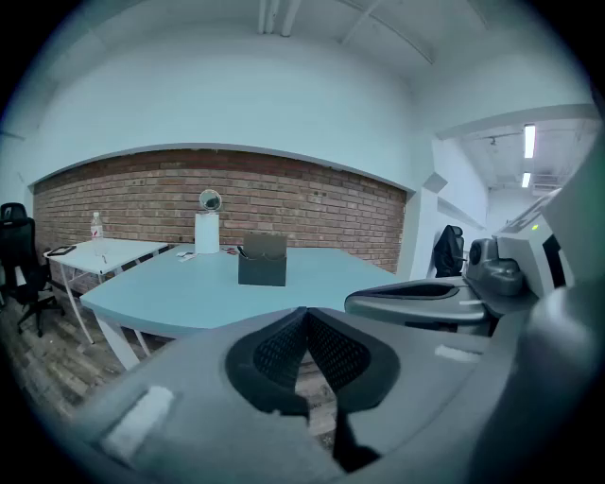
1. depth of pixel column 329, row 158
900 mm
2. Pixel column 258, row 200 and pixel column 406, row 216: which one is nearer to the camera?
pixel column 258, row 200
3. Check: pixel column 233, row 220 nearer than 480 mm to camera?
no
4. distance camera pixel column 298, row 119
790 mm
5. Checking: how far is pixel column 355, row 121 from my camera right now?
905 mm
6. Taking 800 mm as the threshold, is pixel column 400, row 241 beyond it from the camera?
yes
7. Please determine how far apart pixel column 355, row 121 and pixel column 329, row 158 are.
449 mm
